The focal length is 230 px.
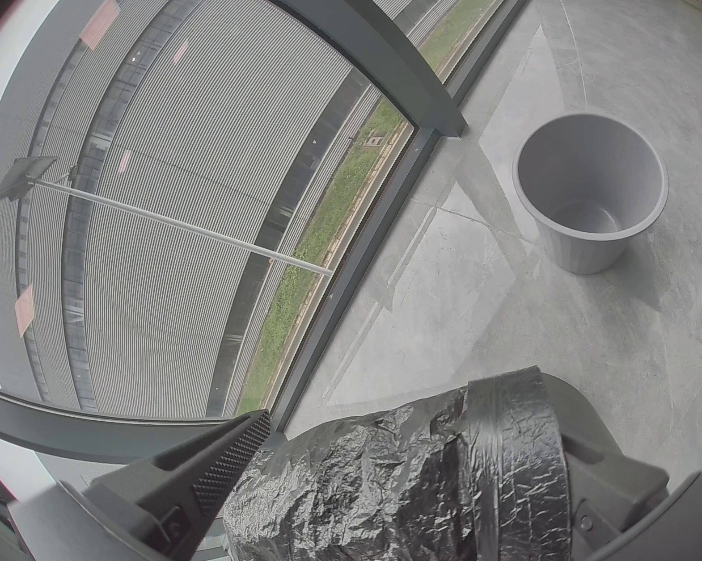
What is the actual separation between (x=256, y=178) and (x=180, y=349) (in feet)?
1.912

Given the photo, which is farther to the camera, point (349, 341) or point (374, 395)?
point (349, 341)

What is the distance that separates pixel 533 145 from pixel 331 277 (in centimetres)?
71.4

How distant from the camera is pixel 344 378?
30.07 inches

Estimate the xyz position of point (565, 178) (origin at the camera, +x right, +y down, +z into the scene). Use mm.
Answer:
(405, -208, 317)

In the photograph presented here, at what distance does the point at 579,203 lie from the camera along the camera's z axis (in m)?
0.352

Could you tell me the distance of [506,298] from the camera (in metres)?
0.452

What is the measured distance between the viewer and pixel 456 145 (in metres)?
0.660

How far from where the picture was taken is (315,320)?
88.5cm

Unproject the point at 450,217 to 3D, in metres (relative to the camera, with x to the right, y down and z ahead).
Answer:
(0.280, -0.184, 0.617)

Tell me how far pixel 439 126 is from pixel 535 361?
74.7 centimetres

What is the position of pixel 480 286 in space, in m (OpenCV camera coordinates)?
(0.310, 0.011, 0.507)

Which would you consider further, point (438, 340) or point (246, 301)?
point (246, 301)

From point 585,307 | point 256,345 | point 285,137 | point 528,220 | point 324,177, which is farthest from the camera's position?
point 256,345

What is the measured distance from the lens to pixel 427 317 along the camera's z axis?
59.3 centimetres

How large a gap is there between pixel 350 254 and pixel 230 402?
783mm

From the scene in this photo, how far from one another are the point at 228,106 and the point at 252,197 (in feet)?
0.810

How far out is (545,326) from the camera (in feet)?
1.227

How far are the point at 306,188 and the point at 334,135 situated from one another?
0.182 m

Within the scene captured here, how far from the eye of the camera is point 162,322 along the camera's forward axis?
590 millimetres

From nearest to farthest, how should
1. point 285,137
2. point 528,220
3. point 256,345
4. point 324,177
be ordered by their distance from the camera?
1. point 528,220
2. point 285,137
3. point 324,177
4. point 256,345

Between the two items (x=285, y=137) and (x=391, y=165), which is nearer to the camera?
(x=285, y=137)

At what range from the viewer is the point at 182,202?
511 mm
